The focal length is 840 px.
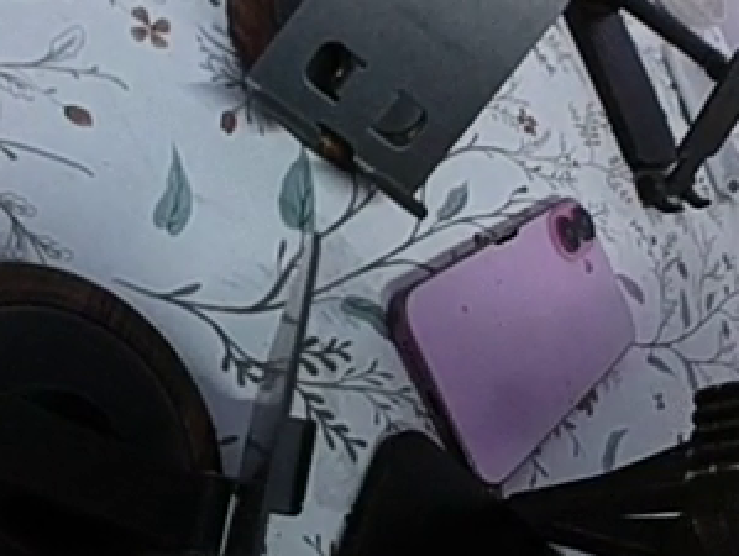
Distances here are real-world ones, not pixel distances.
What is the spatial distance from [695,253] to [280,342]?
32.7 centimetres

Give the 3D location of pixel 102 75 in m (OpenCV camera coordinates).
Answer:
(-0.071, -0.054, 0.213)

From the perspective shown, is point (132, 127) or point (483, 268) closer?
point (132, 127)

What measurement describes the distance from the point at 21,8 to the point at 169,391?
4.25 inches

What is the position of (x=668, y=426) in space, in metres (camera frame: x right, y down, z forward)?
(0.142, 0.069, 0.377)

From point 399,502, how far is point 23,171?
13.3 cm

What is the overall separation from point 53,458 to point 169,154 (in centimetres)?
10.0

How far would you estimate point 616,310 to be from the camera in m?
0.36

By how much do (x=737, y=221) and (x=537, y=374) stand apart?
1.078 feet

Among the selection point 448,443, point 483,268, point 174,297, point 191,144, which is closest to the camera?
point 174,297

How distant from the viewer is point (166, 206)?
0.706 feet

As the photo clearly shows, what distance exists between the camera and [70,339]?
0.566 feet

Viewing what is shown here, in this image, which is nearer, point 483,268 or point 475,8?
point 475,8

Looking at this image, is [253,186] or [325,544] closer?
[325,544]

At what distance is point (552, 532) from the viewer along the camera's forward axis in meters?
0.27

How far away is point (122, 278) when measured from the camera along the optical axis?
0.20 m

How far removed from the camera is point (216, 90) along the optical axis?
242mm

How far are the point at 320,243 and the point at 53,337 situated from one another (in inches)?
3.79

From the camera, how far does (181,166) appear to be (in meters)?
0.22

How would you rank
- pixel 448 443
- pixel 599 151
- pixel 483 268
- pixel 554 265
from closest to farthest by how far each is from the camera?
1. pixel 448 443
2. pixel 483 268
3. pixel 554 265
4. pixel 599 151

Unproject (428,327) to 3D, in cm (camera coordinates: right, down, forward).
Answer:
(1.9, 1.6, 26.6)

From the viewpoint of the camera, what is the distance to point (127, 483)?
0.16 metres

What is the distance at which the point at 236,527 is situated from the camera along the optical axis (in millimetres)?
175
